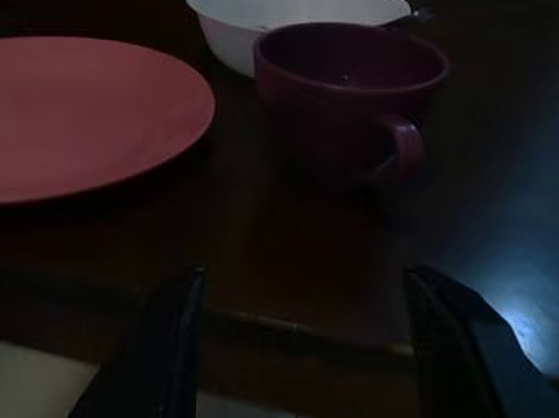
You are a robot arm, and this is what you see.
[request] What's the distance from my viewpoint to the point at 150,276?
[reply] around 25.8 cm
[request] Need depth of the point at 47,321 from the camera.
[reply] around 26.8 cm
[request] How far from the camera would you say the point at 261,355 is?
[reply] around 25.2 cm
[request] The point at 203,141 is how far from the camera?
[reply] around 35.7 cm
